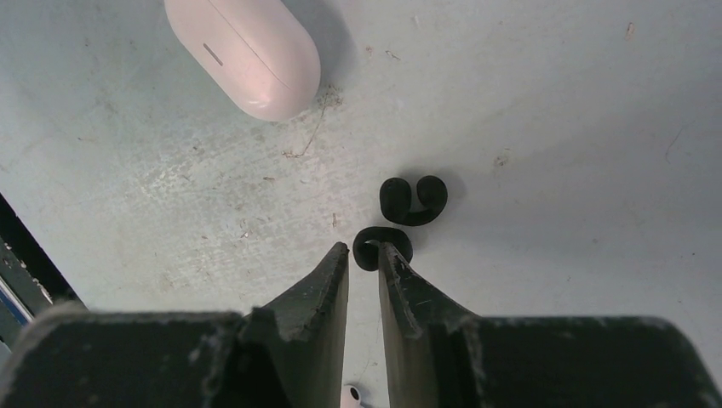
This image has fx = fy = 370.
> How much distance separates the camera from pixel column 134, row 257 in cm? No need to be exact. Spell it out.
Twenty-four centimetres
> Using depth, how far is pixel column 28, row 31 from pixel column 512, row 166 in cm? No need to be exact. Spell it out.
Twenty-four centimetres
> What's the camera's distance to pixel column 138, row 342 in cm? No need to be exact. Spell it out.
Three centimetres
> From this vantage point, how far off is the table located at column 545, row 153 in cm? No need to be exact. Spell it out.
Thirteen centimetres
